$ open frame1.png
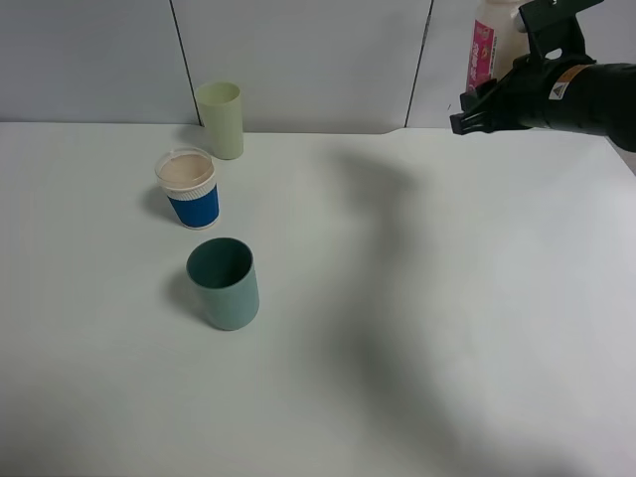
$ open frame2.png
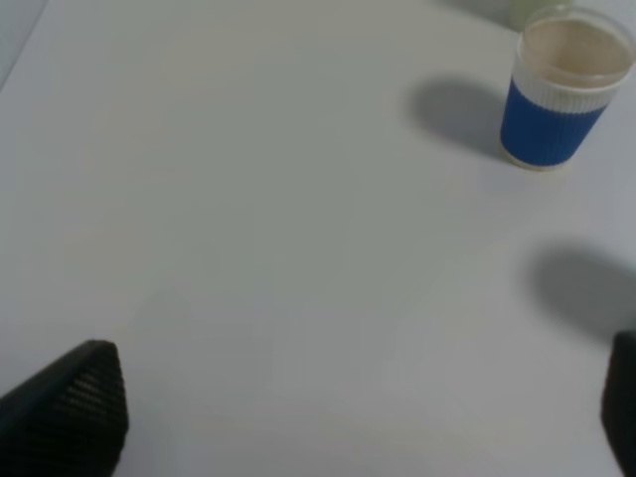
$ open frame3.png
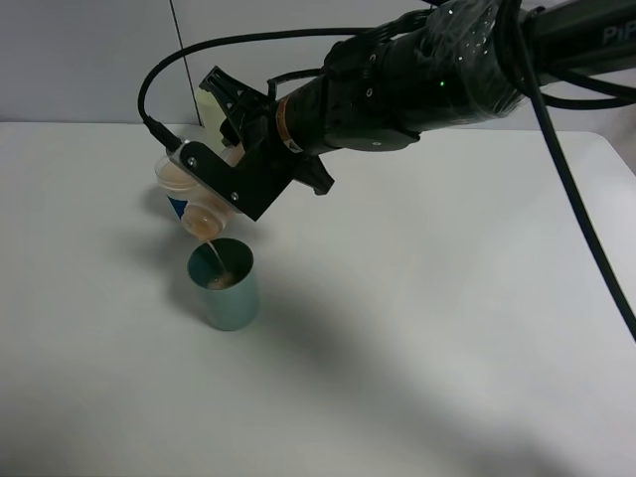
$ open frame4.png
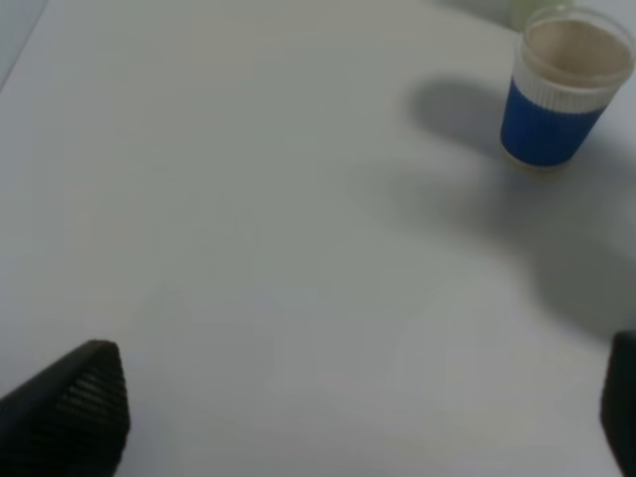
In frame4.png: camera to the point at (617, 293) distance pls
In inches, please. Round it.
17 inches
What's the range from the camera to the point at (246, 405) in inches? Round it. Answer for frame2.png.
14 inches
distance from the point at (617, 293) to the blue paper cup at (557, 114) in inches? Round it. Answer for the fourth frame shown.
5 inches
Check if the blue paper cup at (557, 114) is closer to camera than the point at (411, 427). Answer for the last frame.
no
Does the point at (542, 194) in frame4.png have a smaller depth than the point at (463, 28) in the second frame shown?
yes
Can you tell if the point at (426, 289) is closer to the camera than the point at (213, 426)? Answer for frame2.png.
no
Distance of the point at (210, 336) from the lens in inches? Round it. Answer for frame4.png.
16 inches
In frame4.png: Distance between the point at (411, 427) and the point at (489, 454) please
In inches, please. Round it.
2 inches
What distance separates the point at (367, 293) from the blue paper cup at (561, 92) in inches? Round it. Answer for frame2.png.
8 inches
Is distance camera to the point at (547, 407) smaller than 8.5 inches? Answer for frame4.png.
no
